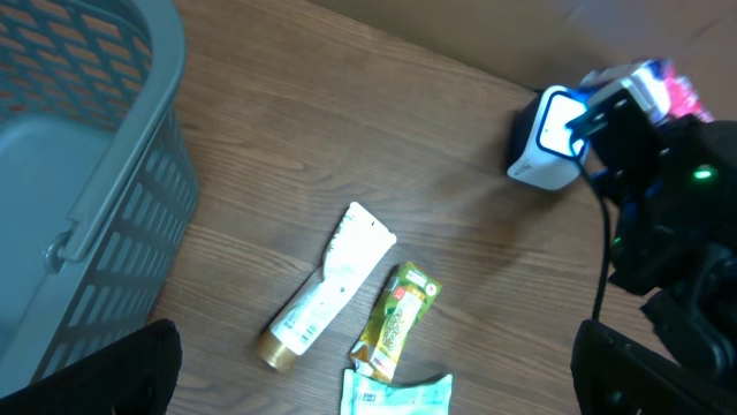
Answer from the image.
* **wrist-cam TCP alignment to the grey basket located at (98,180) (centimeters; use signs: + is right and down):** -13.9, -0.1
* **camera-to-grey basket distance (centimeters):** 19.0
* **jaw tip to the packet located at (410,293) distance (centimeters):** 35.4
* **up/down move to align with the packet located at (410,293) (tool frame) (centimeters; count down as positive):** 21.1
